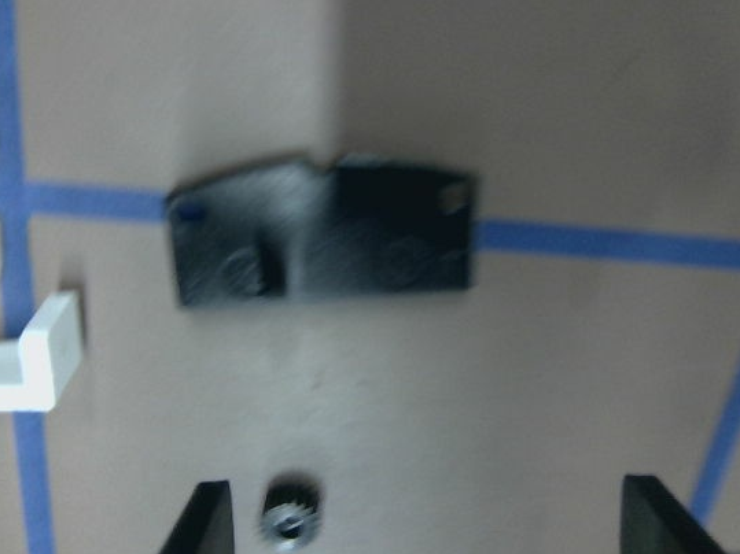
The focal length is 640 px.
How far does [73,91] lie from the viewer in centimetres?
17.5

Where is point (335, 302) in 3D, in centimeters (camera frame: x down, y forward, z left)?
(0.8, 20.2, 1.1)

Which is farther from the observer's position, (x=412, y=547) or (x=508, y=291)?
(x=412, y=547)

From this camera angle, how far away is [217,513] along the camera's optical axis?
0.13 m

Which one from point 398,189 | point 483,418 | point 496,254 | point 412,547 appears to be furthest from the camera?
point 412,547

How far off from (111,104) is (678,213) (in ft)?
0.56

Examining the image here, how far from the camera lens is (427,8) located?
171mm

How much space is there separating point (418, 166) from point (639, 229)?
7.5cm

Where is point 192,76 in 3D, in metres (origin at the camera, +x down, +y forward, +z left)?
(-0.056, 0.175, 0.049)

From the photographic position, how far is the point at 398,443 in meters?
0.22

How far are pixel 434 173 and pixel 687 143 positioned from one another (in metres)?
0.08

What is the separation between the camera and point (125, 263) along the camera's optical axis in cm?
19.4

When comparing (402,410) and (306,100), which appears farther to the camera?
(402,410)

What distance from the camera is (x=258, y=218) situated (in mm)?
180

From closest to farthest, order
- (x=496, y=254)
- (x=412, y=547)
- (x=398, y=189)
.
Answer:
1. (x=398, y=189)
2. (x=496, y=254)
3. (x=412, y=547)

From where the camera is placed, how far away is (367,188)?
0.18m

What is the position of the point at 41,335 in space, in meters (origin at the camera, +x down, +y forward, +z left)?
(0.016, 0.174, 0.089)

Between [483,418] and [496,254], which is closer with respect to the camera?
[496,254]

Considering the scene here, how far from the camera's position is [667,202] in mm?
194

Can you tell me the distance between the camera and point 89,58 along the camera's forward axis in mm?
172

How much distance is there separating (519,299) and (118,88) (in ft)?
0.44

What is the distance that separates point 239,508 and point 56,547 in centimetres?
6.9

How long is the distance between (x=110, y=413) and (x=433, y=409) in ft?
0.35
